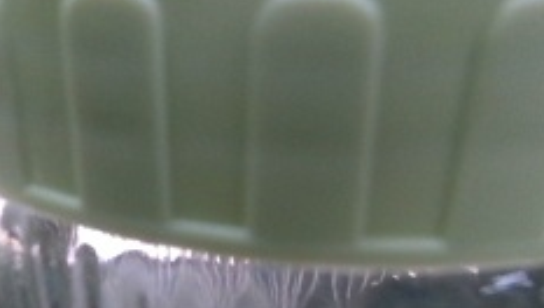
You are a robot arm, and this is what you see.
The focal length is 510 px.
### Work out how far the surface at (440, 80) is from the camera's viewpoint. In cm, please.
Somewhere near 4.4 centimetres.

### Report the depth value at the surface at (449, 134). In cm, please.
Approximately 4.6 centimetres.

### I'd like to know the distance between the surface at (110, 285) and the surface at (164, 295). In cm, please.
My estimate is 0.7 centimetres.

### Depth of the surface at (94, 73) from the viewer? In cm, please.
I'd say 4.8 centimetres.

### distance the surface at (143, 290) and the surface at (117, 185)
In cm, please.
I get 1.4 centimetres.

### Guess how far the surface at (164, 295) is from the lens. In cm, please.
5.7 centimetres, roughly.

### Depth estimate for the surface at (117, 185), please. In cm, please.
That's 5.2 centimetres.

